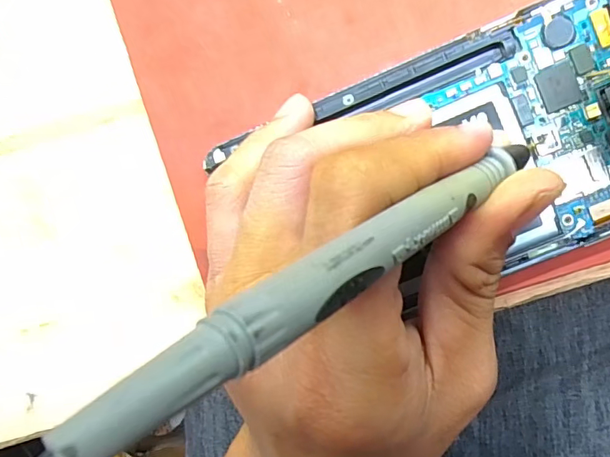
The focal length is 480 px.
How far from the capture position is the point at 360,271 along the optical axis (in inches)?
3.03

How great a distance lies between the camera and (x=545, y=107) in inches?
5.89

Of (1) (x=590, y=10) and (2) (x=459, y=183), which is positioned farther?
(1) (x=590, y=10)

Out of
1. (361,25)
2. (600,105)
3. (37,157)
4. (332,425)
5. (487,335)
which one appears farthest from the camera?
(37,157)

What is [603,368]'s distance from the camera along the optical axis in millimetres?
303

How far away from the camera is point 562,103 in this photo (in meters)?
0.15

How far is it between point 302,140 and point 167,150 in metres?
0.07

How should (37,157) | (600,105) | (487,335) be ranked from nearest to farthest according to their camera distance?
(487,335) < (600,105) < (37,157)

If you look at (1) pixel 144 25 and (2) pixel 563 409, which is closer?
(1) pixel 144 25

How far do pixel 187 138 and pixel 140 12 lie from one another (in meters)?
0.05

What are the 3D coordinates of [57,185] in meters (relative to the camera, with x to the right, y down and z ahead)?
(-0.097, -0.016, 0.206)

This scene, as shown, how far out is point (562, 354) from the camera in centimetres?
31.9

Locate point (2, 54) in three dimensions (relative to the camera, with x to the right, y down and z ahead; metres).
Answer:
(-0.113, -0.065, 0.201)

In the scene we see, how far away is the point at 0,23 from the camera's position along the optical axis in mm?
201

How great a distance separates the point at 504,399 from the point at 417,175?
30.8 cm

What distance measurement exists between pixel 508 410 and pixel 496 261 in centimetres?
28.1

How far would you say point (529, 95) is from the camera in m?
0.15

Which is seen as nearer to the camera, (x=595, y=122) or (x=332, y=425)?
(x=332, y=425)

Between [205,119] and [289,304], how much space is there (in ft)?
0.41

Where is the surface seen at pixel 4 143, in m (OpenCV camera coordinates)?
(-0.112, -0.031, 0.199)

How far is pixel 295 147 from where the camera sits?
0.410ft

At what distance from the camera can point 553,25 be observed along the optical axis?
0.15 metres

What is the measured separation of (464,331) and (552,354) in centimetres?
25.4
